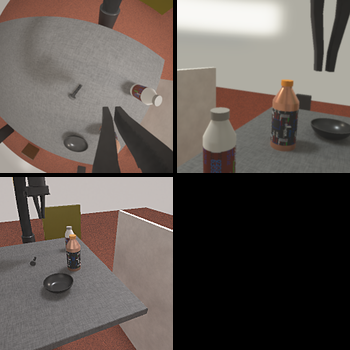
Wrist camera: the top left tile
Q: Operator check: the bowl left or right of TCP? Answer in a sentence.
A: Pretty sure it's left.
Q: how far is the bowl off the gripper line vertically in the hand cam
(in cm) Answer in a sentence.
A: Offset is 30.2 centimetres down.
Q: How far does the bottle at [146, 95] sit from the gripper fingertips, in cm? Answer in a sentence.
A: It's 16.9 centimetres.
